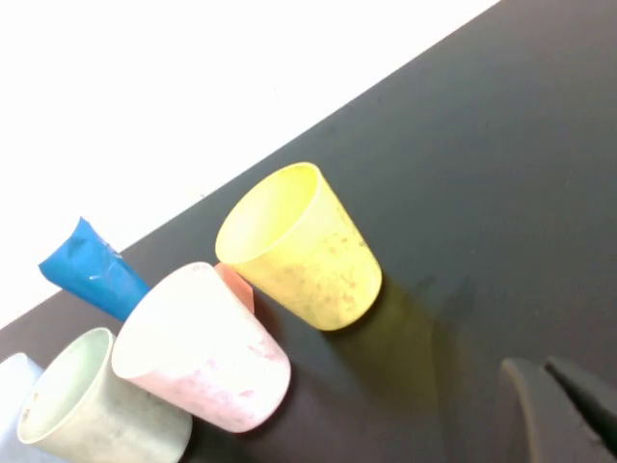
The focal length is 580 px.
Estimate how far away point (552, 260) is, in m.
0.286
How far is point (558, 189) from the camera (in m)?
0.314
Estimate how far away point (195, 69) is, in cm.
53.5
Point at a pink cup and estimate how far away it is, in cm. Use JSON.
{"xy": [191, 346], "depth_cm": 28.6}
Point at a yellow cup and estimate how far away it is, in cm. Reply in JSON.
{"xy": [287, 236], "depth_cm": 29.1}
